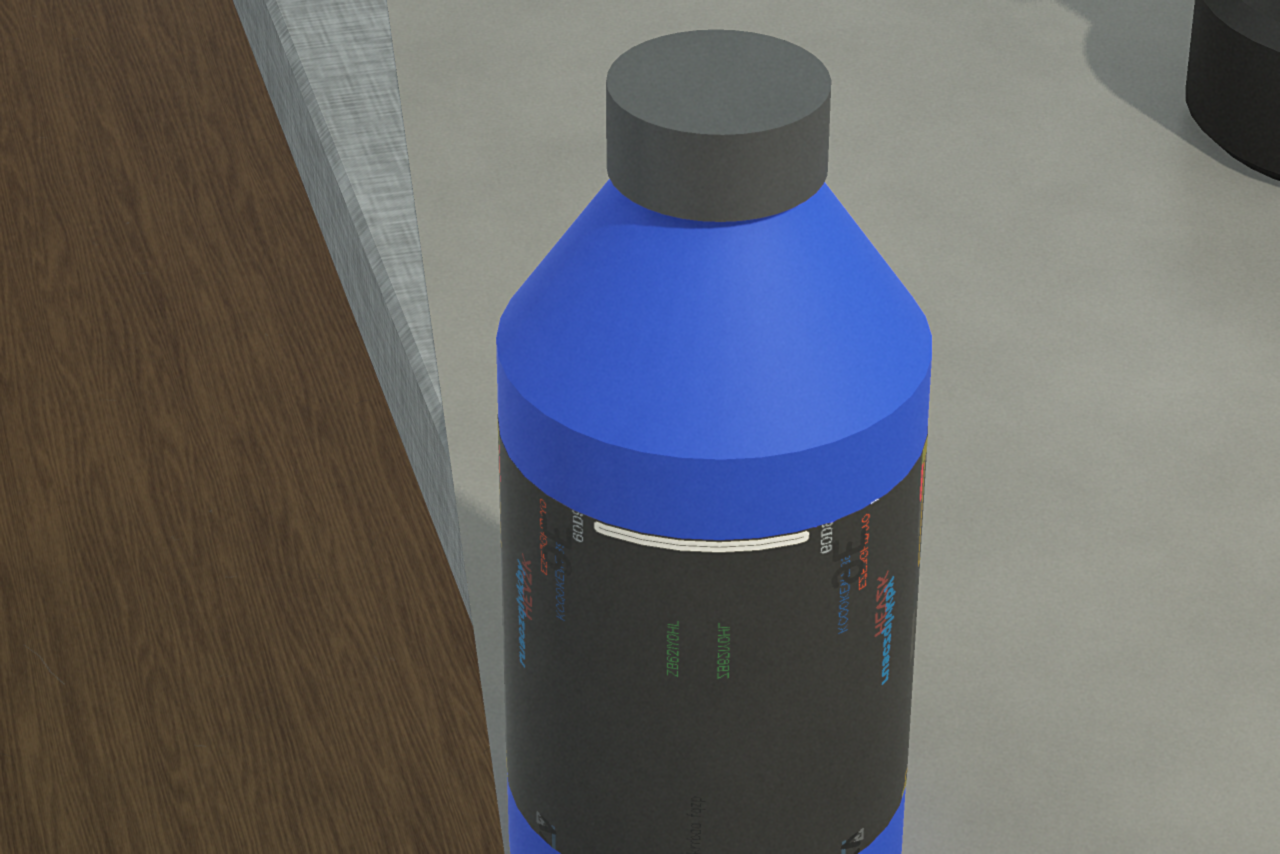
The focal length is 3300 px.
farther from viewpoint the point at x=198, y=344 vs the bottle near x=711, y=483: The point at x=198, y=344
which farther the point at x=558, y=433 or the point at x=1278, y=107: The point at x=1278, y=107
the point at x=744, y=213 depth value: 17.1 inches
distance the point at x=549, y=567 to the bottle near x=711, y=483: 1.3 inches
